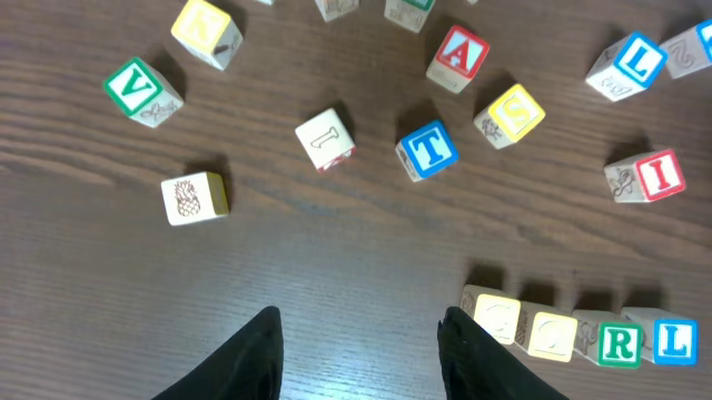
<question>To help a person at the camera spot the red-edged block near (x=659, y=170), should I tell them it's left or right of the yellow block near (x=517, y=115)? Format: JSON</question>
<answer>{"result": "right"}</answer>
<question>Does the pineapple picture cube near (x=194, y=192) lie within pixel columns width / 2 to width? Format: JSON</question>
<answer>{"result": "no"}</answer>
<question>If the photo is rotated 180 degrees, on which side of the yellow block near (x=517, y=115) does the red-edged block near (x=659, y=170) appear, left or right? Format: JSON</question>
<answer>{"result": "left"}</answer>
